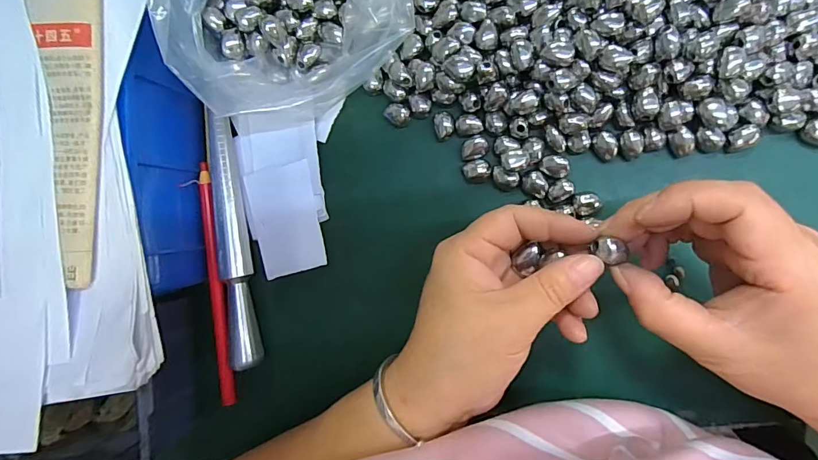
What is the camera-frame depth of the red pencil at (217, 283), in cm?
30.5
